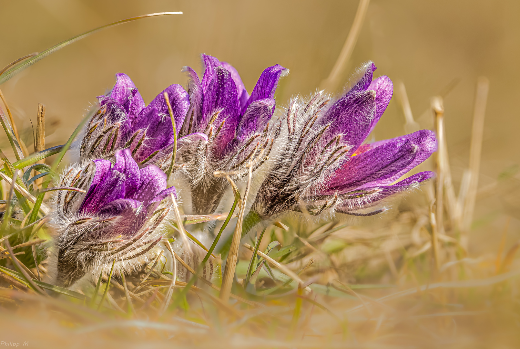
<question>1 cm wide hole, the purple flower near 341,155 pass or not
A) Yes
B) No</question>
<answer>B)</answer>
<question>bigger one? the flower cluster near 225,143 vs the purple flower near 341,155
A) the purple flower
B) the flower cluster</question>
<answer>B)</answer>
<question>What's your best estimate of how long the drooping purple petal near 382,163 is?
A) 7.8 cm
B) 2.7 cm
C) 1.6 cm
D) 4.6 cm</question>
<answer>B)</answer>
